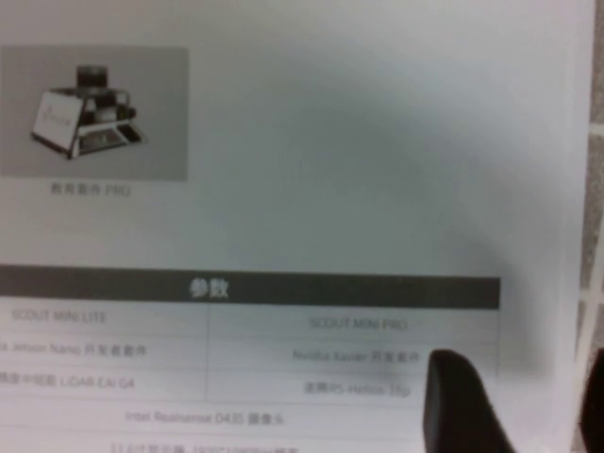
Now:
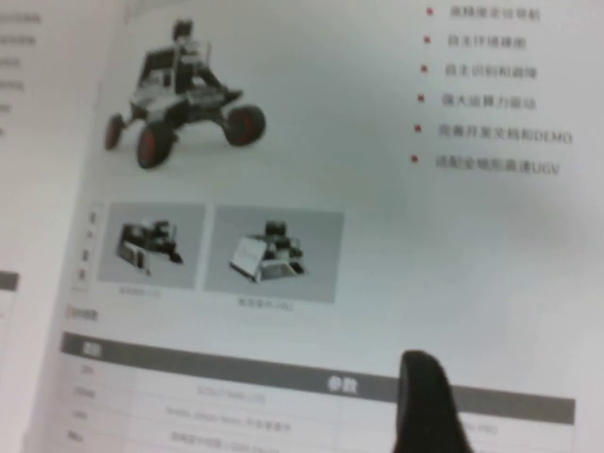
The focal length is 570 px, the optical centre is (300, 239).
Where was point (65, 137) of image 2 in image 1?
out of view
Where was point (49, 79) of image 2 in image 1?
out of view
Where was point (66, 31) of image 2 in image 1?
out of view
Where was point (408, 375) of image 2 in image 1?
on the gripper
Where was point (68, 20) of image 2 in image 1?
out of view
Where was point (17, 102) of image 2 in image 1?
out of view
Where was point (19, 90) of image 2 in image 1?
out of view
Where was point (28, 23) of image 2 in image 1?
out of view
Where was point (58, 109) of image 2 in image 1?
out of view
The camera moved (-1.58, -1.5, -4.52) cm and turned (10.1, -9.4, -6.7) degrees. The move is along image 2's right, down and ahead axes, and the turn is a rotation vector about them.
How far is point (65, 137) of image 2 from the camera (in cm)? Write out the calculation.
Same point in image 1: out of view, so can't triangulate
Depth ≈ 22.5 cm
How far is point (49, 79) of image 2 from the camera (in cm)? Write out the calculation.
Same point in image 1: out of view, so can't triangulate
Depth ≈ 23.4 cm
